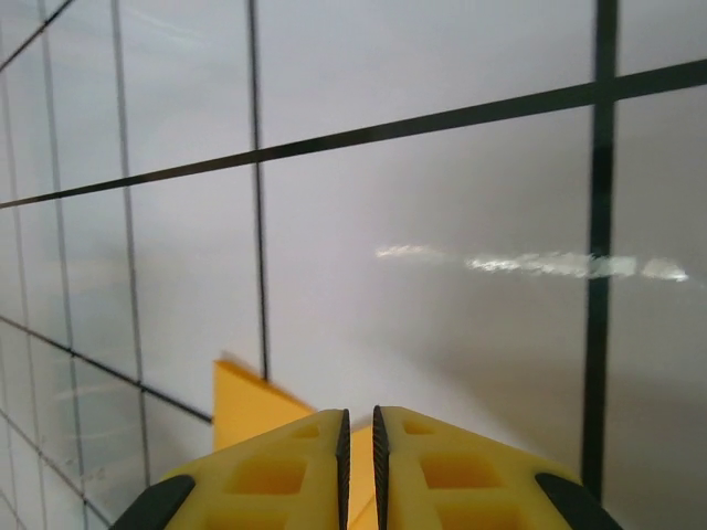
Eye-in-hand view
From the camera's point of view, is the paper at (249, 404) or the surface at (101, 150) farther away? The surface at (101, 150) lies farther out.
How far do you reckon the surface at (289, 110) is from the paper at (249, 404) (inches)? Somewhere around 3.9 inches.
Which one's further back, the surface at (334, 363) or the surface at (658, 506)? The farther one is the surface at (334, 363).
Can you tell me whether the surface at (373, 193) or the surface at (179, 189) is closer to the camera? The surface at (373, 193) is nearer the lens.
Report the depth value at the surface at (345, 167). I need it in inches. It's 4.7 inches away.
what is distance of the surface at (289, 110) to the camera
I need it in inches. 5.1 inches from the camera.
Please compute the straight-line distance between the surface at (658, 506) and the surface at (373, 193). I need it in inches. Close to 3.4 inches.
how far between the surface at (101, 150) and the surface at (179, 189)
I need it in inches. Just about 3.2 inches.
